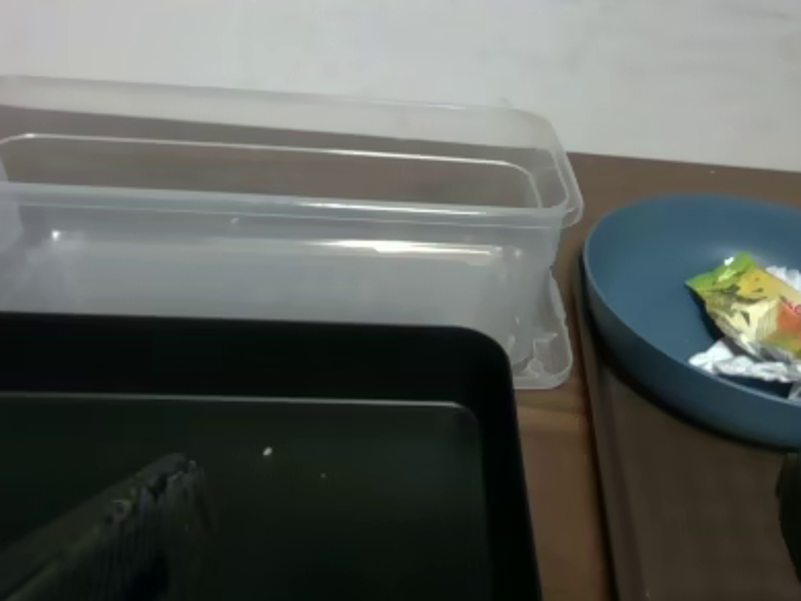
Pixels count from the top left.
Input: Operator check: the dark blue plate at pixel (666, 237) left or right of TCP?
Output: right
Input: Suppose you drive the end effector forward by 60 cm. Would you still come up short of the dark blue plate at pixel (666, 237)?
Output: No
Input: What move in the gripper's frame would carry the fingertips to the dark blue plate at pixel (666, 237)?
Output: 11.4 cm to the right, 11.2 cm down, 32.5 cm forward
